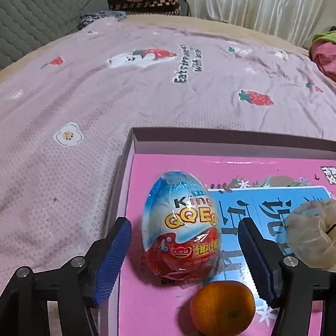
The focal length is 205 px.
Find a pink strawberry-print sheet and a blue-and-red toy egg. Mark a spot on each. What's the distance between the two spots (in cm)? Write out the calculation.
Pink strawberry-print sheet: at (57, 89), depth ≈ 28.0 cm
Blue-and-red toy egg: at (181, 231), depth ≈ 10.8 cm
Offset across the image ≈ 27.5 cm
Depth offset = 28.0 - 10.8 = 17.2 cm
Total distance = √(offset across the image² + depth offset²) = √(27.5² + 17.2²) = 32.4 cm
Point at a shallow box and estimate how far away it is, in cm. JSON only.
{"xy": [223, 136], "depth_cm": 22.2}
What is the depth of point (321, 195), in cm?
19.9
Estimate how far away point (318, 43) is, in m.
0.721
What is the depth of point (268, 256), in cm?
7.8
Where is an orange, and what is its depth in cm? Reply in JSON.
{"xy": [223, 310], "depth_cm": 9.1}
